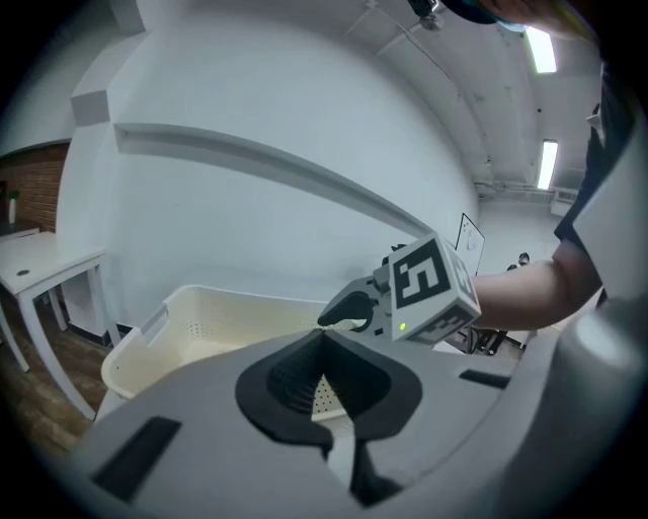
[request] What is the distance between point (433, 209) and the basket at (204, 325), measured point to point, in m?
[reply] They're about 2.30m apart.
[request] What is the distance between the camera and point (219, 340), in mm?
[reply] 289mm, roughly.
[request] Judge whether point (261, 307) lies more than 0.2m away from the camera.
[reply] Yes.
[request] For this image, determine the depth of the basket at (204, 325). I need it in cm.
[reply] Roughly 27cm from the viewpoint.
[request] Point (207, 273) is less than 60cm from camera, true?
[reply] No.
